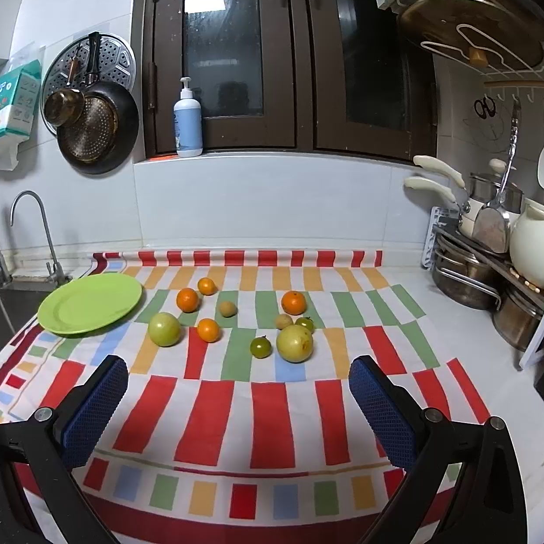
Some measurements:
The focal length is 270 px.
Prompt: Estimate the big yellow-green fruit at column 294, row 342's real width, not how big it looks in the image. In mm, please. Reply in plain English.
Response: The real-world width of the big yellow-green fruit at column 294, row 342 is close to 47 millimetres.

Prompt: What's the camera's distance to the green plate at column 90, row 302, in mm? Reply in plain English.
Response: Measured from the camera, the green plate at column 90, row 302 is 468 millimetres away.

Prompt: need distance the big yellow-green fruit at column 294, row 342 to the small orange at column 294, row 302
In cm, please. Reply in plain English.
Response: The big yellow-green fruit at column 294, row 342 and the small orange at column 294, row 302 are 11.2 centimetres apart.

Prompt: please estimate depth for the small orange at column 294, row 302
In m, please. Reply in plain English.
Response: Measured from the camera, the small orange at column 294, row 302 is 0.425 metres away.

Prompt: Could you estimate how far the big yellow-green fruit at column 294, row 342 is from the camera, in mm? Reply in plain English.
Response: The big yellow-green fruit at column 294, row 342 sits 323 millimetres from the camera.

